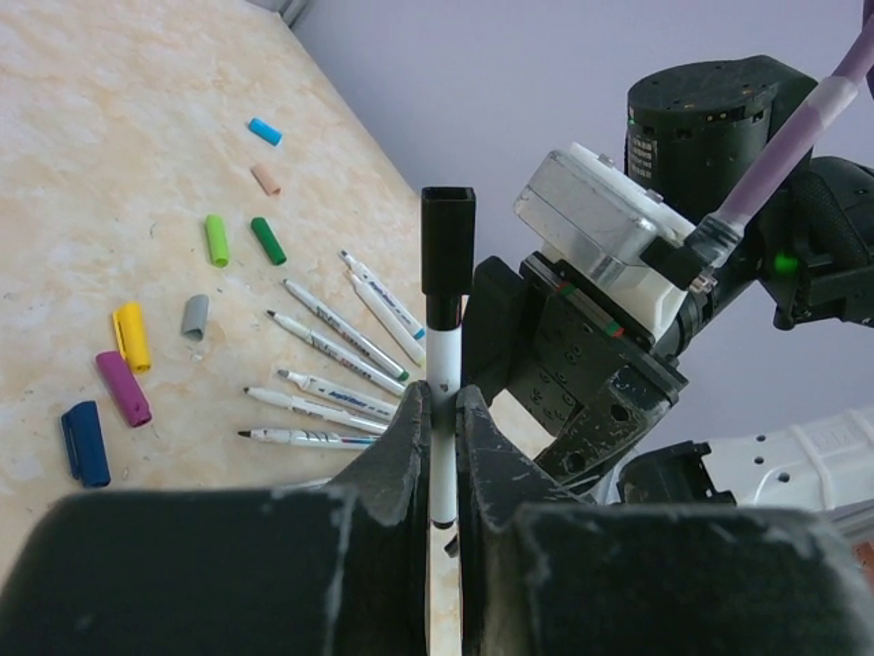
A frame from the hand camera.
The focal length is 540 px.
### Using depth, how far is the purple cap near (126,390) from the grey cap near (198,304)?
8 centimeters

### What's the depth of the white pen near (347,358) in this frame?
42 centimeters

